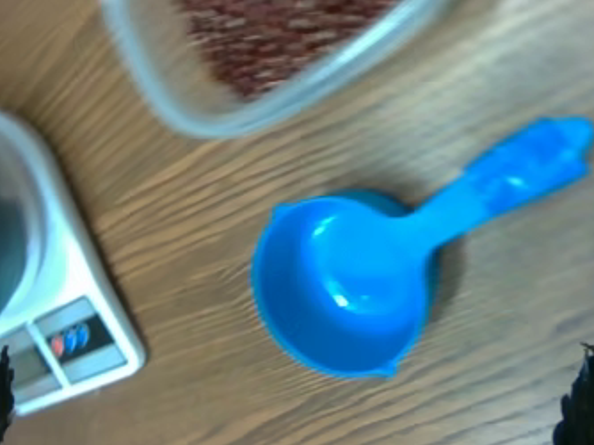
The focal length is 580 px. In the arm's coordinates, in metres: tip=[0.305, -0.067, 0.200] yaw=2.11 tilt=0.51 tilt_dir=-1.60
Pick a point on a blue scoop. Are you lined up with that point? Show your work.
Blue scoop: at (345, 246)
Going straight down, the gripper lands at: (466, 194)
Error right in the image ≈ -0.063 m
Error up in the image ≈ -0.037 m
Image right, in the arm's axes = (cos(yaw), sin(yaw)) = (cos(2.11), sin(2.11)) = (-0.513, 0.858)
Image up, in the arm's axes = (-sin(yaw), cos(yaw)) = (-0.858, -0.513)
Move = error right * image right + error up * image up = -0.063 * (-0.513, 0.858) + (-0.037) * (-0.858, -0.513) = (0.064, -0.035) m
Target = tip + move = (0.305, -0.067) + (0.064, -0.035) = (0.369, -0.102) m
Distance to move = sqrt(0.064^2 + (-0.035)^2) = 0.073 m
Lined up (within 0.02 m)? 0.073 >= 0.02, so no
